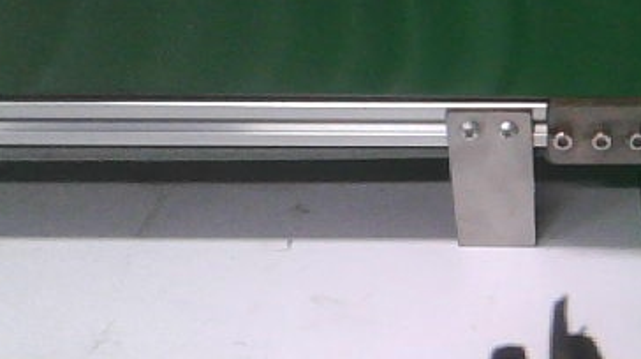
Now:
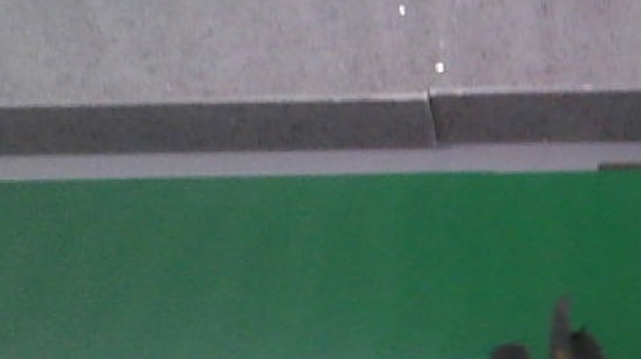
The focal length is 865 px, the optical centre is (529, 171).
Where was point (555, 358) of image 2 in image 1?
on the gripper
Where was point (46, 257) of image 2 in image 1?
out of view
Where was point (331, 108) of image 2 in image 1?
out of view
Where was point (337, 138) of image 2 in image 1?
out of view
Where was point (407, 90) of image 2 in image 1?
out of view
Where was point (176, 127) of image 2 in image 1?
out of view
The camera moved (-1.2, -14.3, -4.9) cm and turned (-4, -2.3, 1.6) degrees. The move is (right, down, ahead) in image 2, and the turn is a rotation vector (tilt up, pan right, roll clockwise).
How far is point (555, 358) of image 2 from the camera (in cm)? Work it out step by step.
In image 1: it moves with the camera, so can't triangulate
Estimated depth ≈ 11.1 cm
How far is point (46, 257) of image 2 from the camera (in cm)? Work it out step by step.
In image 1: out of view, so can't triangulate
Estimated depth ≈ 46.3 cm
